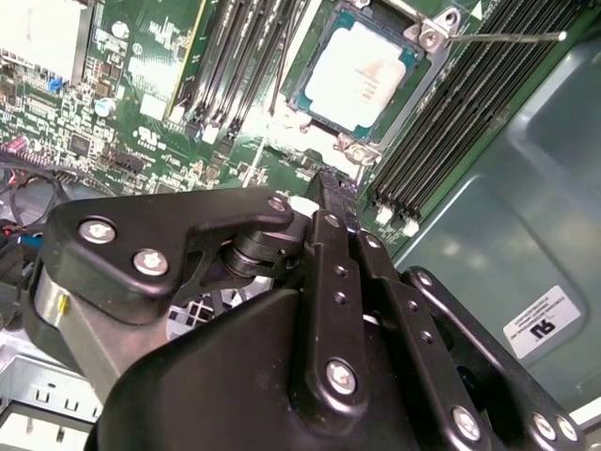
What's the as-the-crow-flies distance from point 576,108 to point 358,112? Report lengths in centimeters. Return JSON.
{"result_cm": 10.4}

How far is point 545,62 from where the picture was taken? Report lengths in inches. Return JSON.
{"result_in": 7.6}

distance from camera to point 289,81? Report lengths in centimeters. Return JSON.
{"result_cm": 20.2}

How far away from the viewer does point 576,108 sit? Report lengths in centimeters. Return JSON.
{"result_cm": 17.6}

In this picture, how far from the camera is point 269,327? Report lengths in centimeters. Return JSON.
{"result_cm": 7.5}

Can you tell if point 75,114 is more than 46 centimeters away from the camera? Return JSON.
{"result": false}

